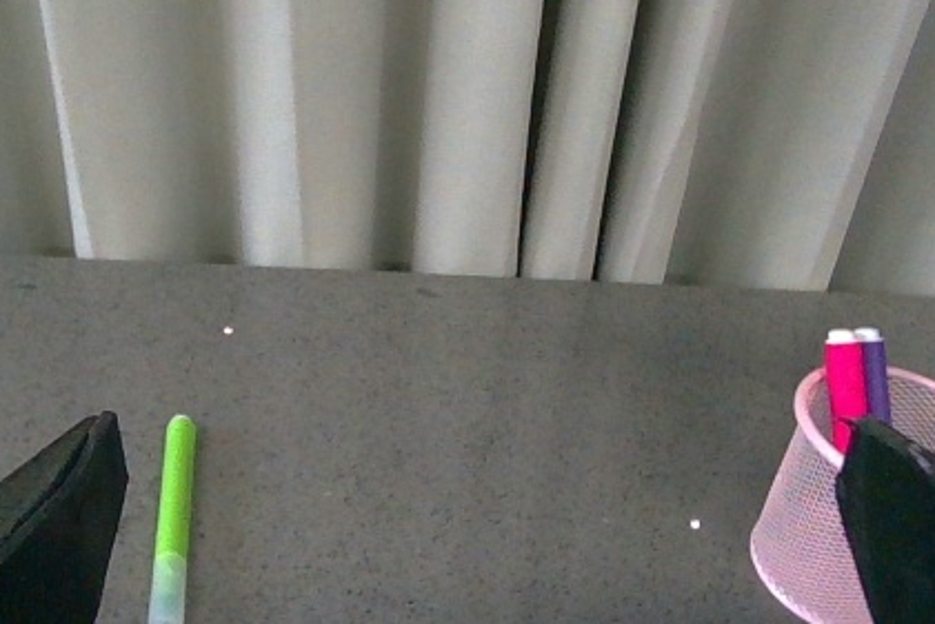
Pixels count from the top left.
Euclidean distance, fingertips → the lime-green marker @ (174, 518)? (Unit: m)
0.367 metres

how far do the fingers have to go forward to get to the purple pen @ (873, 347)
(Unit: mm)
244 millimetres

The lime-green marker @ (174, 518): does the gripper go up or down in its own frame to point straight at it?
down

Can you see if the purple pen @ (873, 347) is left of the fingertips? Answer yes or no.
no

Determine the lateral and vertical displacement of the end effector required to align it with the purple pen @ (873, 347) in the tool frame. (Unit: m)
0.205 metres to the right, then 0.158 metres down

